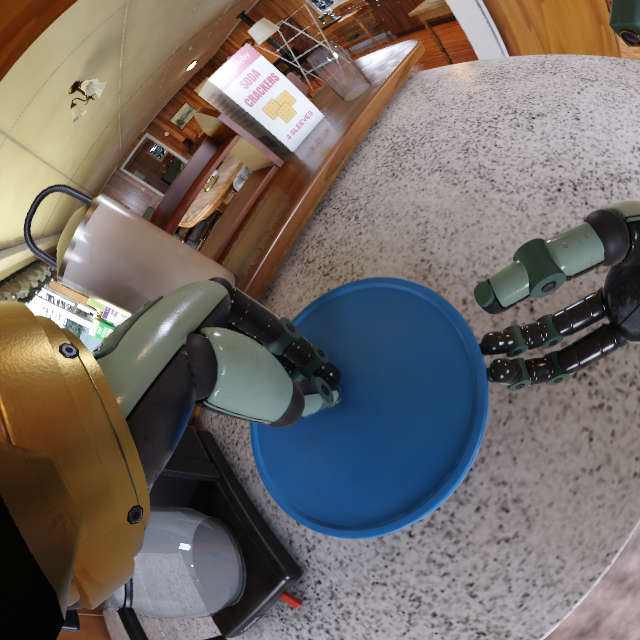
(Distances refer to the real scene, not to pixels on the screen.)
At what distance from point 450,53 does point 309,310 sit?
3650mm

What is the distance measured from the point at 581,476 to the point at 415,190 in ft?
1.082

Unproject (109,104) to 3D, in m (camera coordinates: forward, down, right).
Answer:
(2.221, -2.547, -2.488)

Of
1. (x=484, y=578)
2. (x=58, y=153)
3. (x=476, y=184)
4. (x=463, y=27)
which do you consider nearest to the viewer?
(x=484, y=578)

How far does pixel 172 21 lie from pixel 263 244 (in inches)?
143.77

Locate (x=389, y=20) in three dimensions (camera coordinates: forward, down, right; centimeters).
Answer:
(283.3, -463.7, 107.6)

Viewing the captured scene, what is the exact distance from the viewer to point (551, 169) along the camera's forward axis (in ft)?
0.676

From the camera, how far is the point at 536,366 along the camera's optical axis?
115 mm

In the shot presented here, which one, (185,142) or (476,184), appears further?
(185,142)

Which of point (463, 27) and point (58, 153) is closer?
point (463, 27)

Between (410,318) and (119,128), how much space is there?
5749 millimetres

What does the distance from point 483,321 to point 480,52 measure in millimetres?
1553

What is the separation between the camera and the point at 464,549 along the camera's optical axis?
147 mm

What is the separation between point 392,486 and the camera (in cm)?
12.1

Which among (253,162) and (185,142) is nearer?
(253,162)

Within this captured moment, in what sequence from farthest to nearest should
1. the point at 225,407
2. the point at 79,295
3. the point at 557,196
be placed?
the point at 79,295 > the point at 557,196 > the point at 225,407

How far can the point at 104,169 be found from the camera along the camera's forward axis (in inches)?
178.48

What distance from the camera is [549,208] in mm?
200

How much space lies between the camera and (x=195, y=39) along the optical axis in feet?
9.943

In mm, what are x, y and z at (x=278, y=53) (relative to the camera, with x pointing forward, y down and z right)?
(4987, -6300, -981)

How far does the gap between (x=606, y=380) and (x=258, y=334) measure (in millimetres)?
223

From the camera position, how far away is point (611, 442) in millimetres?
113

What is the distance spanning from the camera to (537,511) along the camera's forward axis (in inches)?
5.08
